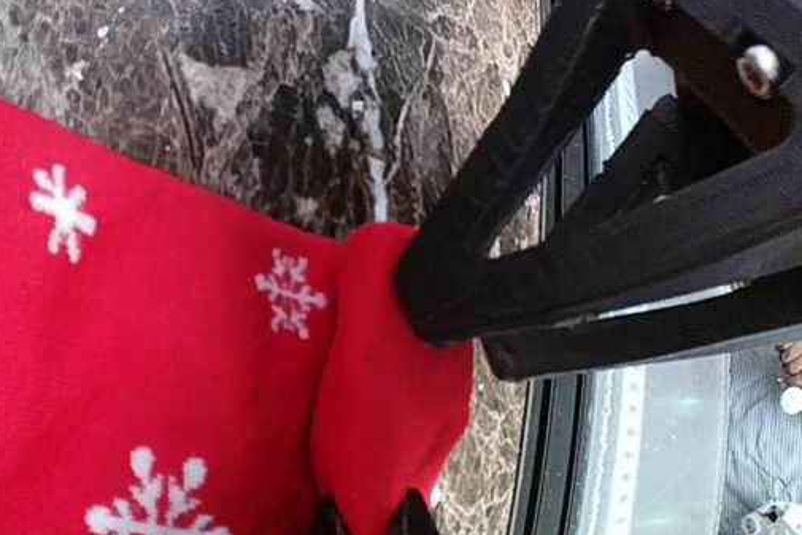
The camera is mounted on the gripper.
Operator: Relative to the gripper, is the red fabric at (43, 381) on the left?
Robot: yes
